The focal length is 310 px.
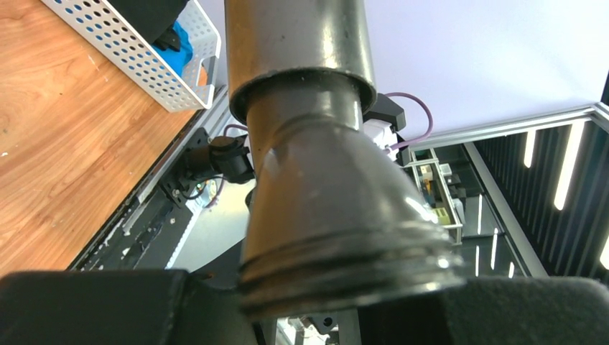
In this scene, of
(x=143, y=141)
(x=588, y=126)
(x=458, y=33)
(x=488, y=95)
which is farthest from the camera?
(x=588, y=126)

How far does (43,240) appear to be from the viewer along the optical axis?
353mm

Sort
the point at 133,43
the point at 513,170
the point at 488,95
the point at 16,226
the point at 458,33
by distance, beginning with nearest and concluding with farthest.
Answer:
1. the point at 16,226
2. the point at 133,43
3. the point at 458,33
4. the point at 488,95
5. the point at 513,170

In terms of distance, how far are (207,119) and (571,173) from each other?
3579 mm

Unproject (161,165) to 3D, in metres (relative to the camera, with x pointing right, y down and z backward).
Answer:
(-0.267, -0.018, -0.554)

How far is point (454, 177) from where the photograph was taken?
469.4cm

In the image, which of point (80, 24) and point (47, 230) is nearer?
point (47, 230)

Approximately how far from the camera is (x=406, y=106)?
2.688 ft

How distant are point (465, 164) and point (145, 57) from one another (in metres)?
5.083

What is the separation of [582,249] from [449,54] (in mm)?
3413

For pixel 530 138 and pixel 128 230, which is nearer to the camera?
pixel 128 230

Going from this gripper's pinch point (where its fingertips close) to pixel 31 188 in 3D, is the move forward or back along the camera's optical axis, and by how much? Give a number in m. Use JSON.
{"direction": "forward", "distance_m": 0.201}

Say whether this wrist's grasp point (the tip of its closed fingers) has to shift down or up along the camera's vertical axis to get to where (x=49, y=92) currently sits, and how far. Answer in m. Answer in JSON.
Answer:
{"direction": "up", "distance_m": 0.123}

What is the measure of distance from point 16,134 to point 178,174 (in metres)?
0.258

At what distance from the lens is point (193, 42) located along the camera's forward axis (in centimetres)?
65.9

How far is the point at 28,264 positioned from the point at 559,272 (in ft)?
14.897

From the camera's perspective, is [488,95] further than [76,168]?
Yes

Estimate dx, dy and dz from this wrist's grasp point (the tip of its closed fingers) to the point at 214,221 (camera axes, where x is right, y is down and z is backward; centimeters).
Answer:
(-21.1, 8.2, -53.6)

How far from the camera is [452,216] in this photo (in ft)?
14.231

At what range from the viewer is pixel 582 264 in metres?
3.042

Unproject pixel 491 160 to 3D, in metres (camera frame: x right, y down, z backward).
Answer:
(2.699, -0.222, -4.573)

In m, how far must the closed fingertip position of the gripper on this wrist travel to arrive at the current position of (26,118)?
0.398

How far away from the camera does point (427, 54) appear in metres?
0.744

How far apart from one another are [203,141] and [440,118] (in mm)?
624

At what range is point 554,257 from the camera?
3529 mm

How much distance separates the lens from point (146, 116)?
54.0cm

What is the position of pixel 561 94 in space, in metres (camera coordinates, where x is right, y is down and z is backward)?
(0.638, -0.205, -0.774)
